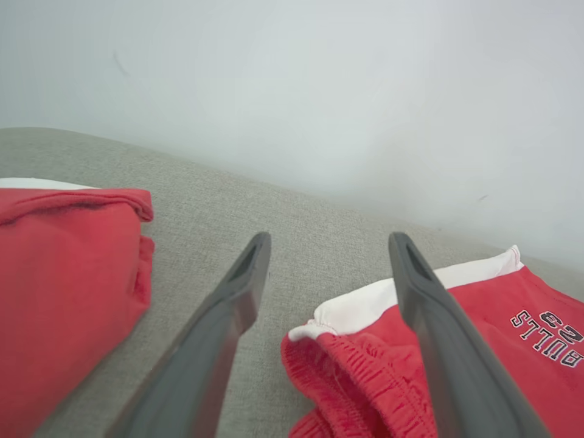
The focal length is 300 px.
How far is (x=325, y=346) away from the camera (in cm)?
13.7

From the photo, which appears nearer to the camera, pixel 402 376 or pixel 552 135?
pixel 402 376

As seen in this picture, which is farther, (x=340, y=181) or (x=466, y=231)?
(x=466, y=231)

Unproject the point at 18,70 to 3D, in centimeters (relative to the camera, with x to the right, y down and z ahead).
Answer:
(-36.3, -19.8, 40.8)

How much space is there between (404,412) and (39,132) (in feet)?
1.34

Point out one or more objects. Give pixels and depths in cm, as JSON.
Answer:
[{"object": "garment", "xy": [552, 377], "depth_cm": 18.5}]

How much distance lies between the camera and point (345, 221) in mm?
302

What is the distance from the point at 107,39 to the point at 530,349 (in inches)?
21.58

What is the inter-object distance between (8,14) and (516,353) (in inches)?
25.16

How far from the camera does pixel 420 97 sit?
1.249 ft

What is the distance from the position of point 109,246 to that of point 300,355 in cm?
10.4

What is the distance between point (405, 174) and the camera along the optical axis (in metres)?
0.45

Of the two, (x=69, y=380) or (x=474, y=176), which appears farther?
(x=474, y=176)

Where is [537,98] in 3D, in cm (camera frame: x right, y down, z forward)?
(33.9, -16.7, 36.4)

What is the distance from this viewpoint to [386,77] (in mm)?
370

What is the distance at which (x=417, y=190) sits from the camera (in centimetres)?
47.1

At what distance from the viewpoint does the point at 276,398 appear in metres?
0.16

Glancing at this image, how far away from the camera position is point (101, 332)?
0.426 feet
